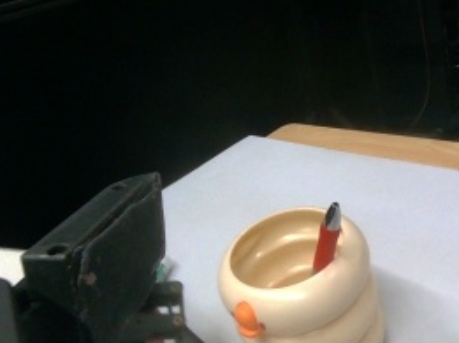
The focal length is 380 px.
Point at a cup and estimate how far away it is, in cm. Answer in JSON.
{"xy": [306, 313], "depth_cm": 21.6}
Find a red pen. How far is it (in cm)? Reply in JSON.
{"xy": [331, 220], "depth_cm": 20.7}
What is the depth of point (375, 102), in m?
1.63
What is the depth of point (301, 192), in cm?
49.7
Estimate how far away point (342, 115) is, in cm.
171.0
